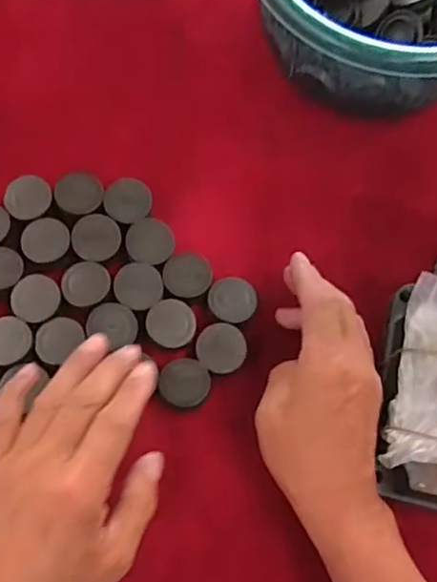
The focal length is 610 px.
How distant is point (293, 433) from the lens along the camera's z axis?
0.338 m

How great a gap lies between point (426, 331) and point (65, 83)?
320mm

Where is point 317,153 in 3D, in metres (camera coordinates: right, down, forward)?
(0.071, -0.097, 0.475)

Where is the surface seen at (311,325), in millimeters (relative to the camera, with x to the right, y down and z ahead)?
(53, 22, 359)

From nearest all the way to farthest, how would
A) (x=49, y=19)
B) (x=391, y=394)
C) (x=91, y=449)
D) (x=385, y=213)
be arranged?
1. (x=91, y=449)
2. (x=391, y=394)
3. (x=385, y=213)
4. (x=49, y=19)

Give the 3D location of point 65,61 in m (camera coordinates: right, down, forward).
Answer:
(-0.118, -0.171, 0.493)

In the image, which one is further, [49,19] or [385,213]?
[49,19]

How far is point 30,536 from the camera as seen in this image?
278mm

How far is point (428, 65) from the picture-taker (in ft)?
1.332

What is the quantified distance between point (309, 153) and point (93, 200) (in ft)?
0.534

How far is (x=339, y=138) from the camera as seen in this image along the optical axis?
0.477 m

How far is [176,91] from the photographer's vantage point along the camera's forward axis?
49.8 centimetres

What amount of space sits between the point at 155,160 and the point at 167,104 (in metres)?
0.052

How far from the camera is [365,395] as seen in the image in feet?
1.136

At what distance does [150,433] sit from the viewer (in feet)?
1.262

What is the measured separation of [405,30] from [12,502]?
43.0 centimetres

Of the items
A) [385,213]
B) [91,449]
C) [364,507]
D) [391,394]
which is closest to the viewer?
[91,449]

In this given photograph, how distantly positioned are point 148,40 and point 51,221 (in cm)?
18.0

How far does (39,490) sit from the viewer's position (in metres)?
0.285

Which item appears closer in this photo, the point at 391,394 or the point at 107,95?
the point at 391,394

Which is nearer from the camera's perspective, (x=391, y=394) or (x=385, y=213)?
(x=391, y=394)

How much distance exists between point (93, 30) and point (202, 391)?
303mm

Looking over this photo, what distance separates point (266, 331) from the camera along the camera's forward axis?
41.5 cm
